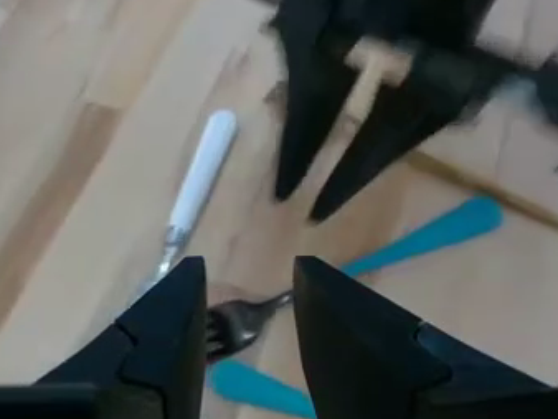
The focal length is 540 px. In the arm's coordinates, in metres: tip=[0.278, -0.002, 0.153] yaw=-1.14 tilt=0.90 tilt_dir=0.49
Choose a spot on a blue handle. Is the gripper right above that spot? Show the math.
Blue handle: at (264, 391)
Where the gripper would land: (253, 411)
Offset right in the image ≈ 0.006 m
Offset up in the image ≈ 0.008 m
Image right, in the arm's axes = (cos(yaw), sin(yaw)) = (cos(-1.14), sin(-1.14)) = (0.418, -0.909)
Image up, in the arm's axes = (-sin(yaw), cos(yaw)) = (0.909, 0.418)
Move = offset right × image right + offset up × image up = 0.006 × (0.418, -0.909) + 0.008 × (0.909, 0.418) = (0.010, -0.002) m
Target = tip + move = (0.278, -0.002) + (0.010, -0.002) = (0.288, -0.004) m
Length of the move = √(0.010² + (-0.002)²) = 0.010 m
Lined up (within 0.02 m)? 0.010 < 0.02, so yes
